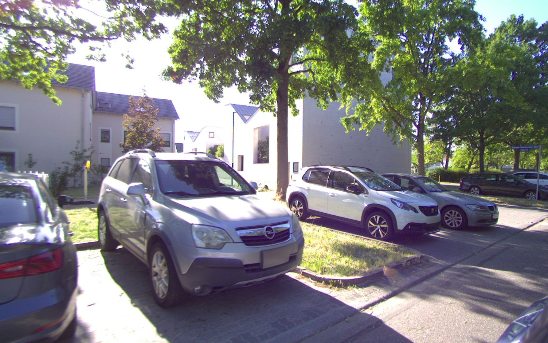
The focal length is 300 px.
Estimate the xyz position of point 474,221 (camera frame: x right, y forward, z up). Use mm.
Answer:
(5145, 7743, -1222)

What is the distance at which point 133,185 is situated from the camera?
3.87 metres

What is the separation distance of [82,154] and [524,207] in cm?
2617

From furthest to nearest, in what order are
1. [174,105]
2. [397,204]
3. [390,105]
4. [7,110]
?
[174,105]
[7,110]
[390,105]
[397,204]

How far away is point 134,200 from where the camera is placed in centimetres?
417

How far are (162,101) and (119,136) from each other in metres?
7.44

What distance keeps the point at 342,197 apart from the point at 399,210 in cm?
142

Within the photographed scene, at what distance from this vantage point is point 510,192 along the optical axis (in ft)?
55.4

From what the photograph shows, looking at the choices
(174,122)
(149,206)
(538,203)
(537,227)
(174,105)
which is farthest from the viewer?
(174,105)

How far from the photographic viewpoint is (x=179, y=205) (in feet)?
11.4

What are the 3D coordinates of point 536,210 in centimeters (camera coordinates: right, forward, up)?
(1049, 1202, -150)

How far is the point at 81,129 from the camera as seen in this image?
22162mm

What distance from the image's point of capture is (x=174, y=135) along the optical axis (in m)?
34.7

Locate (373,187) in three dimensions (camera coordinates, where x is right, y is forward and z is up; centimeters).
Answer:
(223, 680, -34)

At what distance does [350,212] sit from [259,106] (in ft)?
31.2

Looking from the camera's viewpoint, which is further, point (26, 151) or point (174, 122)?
point (174, 122)

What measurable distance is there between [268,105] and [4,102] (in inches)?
709

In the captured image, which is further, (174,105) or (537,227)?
(174,105)

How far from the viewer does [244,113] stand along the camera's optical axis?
1706 inches

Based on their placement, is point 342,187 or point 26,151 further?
point 26,151

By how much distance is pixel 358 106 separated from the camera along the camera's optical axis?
20906 millimetres

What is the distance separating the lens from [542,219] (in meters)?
9.80

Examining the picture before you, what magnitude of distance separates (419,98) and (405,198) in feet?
51.3
